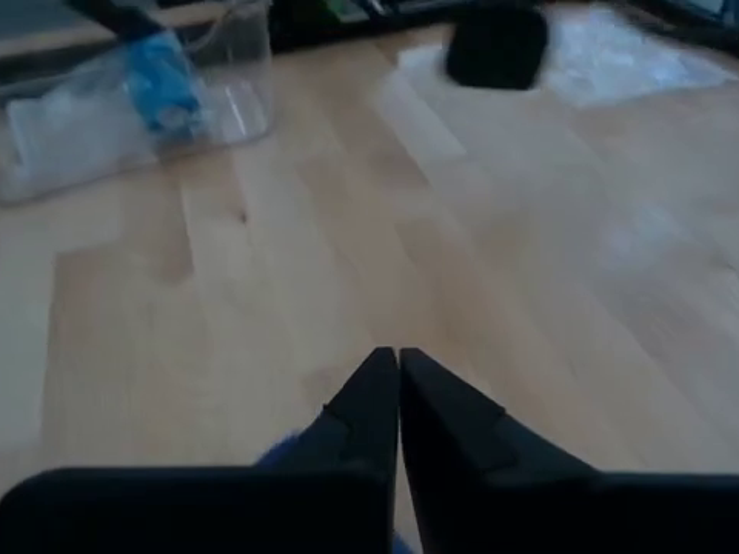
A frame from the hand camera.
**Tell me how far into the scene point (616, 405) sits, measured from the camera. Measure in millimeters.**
It's 242 mm away.

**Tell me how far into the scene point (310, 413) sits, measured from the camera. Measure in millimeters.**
It's 240 mm away.

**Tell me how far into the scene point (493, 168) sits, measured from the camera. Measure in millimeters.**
It's 371 mm away.

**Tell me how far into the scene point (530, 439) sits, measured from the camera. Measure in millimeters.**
It's 66 mm away.

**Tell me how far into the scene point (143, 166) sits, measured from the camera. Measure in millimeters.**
It's 379 mm away.

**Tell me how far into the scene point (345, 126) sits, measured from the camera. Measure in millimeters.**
It's 414 mm away.

